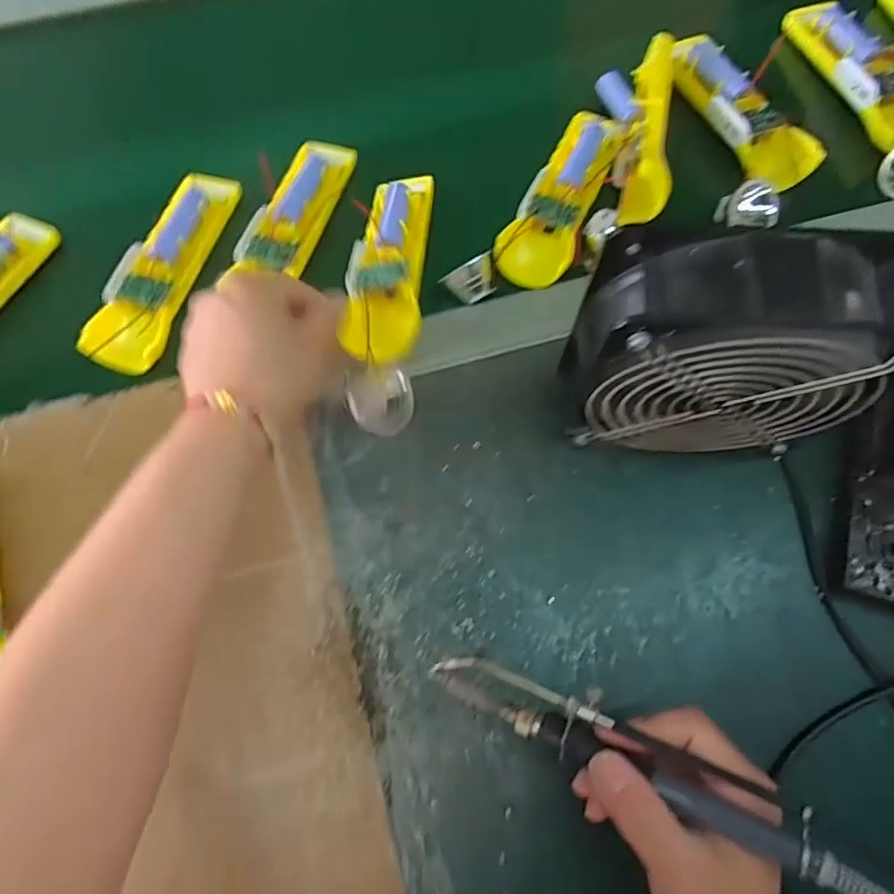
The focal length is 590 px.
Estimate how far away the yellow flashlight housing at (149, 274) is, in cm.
41.5
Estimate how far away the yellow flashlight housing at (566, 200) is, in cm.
42.6
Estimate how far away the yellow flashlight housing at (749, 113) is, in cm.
44.2
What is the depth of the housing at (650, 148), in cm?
43.1
